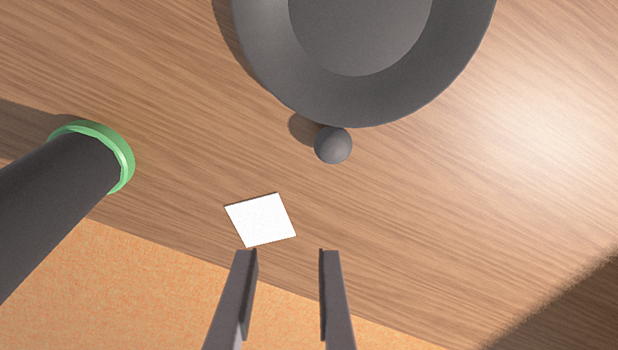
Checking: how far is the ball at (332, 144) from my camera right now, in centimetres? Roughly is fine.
Roughly 33 centimetres.
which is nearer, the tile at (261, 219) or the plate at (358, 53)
Closer: the plate
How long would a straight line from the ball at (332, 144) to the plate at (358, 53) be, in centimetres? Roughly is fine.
Around 9 centimetres.
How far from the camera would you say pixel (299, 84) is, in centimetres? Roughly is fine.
32 centimetres from the camera.
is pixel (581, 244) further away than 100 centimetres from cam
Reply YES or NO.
NO
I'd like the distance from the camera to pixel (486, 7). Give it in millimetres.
It's roughly 279 millimetres from the lens.
